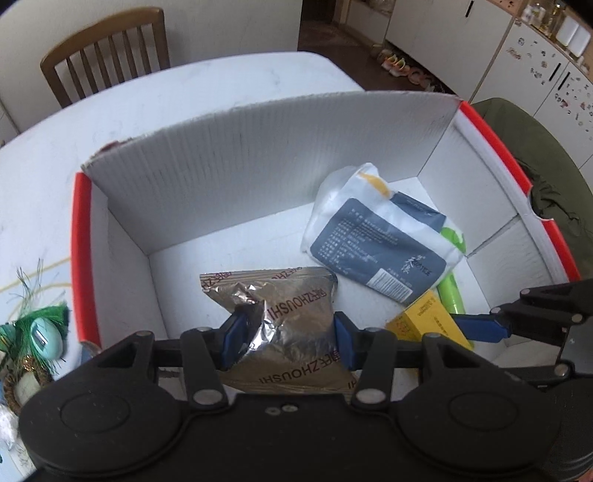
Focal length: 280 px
Input: I'm wondering how far the spot at pixel [470, 330] is from the white marble table @ [208, 92]. I need it in cm.
Output: They're about 38.1 centimeters apart.
Input: Relative to the spot at pixel [166, 288], how far back does the white marble table @ [208, 92] sit in cm?
Output: That's about 10.8 centimeters.
Input: The spot at pixel [145, 433] closer than the spot at pixel [267, 208]? True or false?
Output: true
Input: Using depth, how far is the spot at pixel [145, 433] from the spot at pixel [81, 333] in cm?
Output: They're about 6.3 centimeters apart.
Input: Camera-to-spot at pixel [81, 333] range in cm?
Output: Maybe 8.0 centimeters.
